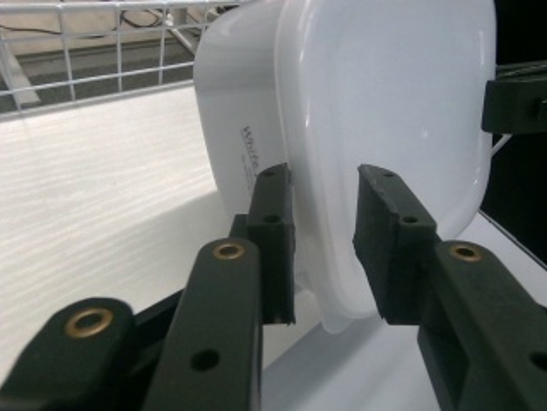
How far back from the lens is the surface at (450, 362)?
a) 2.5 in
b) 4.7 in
a
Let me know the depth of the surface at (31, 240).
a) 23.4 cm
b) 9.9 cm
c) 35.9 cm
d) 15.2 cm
c
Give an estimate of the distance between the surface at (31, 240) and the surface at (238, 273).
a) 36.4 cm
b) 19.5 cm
a
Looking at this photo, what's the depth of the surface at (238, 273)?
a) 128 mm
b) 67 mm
b
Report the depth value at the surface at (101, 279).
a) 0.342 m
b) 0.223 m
a
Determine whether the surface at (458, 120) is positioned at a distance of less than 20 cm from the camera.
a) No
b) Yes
b
